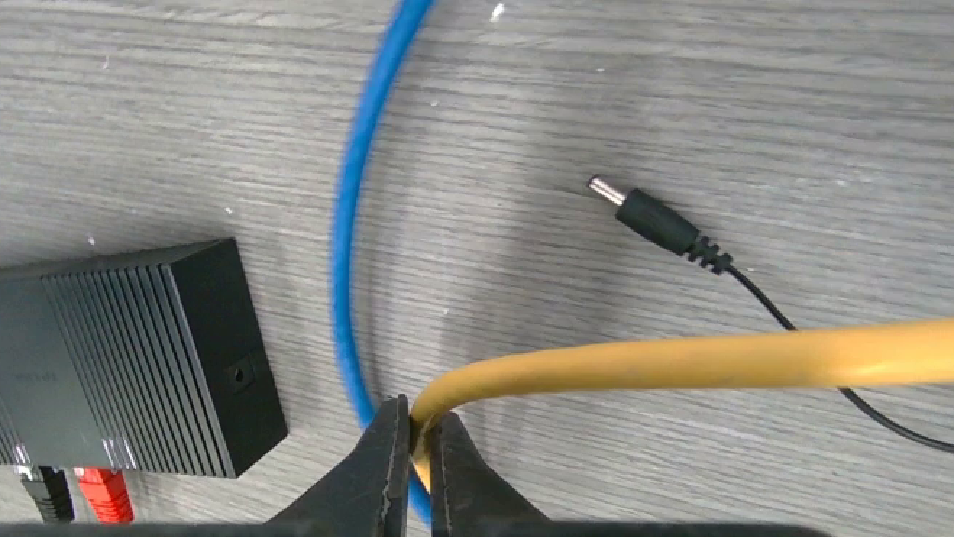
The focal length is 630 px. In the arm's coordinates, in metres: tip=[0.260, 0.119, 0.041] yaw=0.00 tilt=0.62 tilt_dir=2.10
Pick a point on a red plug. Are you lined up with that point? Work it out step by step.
Red plug: pixel (103, 485)
Spot straight below the gripper: (459, 373)
Offset right in the picture ≈ -0.126 m
Offset up in the picture ≈ -0.055 m
Picture right, in the arm's axes = (cos(yaw), sin(yaw)) = (cos(0.00), sin(0.00)) = (1.000, 0.000)
Picture up, in the arm's axes = (-sin(yaw), cos(yaw)) = (0.000, 1.000)
Move = offset right · picture right + offset up · picture up = -0.126 · (1.000, 0.000) + (-0.055) · (0.000, 1.000) = (-0.126, -0.055) m
Goal = tip + move = (0.260, 0.119) + (-0.126, -0.055) = (0.134, 0.064) m
Distance to move = √((-0.126)² + (-0.055)²) = 0.137 m
Lined up (within 0.02 m)? 0.137 ≥ 0.02, so no
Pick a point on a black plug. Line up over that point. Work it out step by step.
Black plug: pixel (653, 220)
Spot straight below the gripper: (459, 373)
Offset right in the picture ≈ 0.047 m
Offset up in the picture ≈ 0.047 m
Picture right, in the arm's axes = (cos(yaw), sin(yaw)) = (cos(0.00), sin(0.00)) = (1.000, 0.000)
Picture up, in the arm's axes = (-sin(yaw), cos(yaw)) = (0.000, 1.000)
Move = offset right · picture right + offset up · picture up = 0.047 · (1.000, 0.000) + 0.047 · (0.000, 1.000) = (0.047, 0.047) m
Goal = tip + move = (0.260, 0.119) + (0.047, 0.047) = (0.307, 0.166) m
Distance to move = √(0.047² + 0.047²) = 0.066 m
Lined up already (within 0.02 m)? 0.066 ≥ 0.02, so no
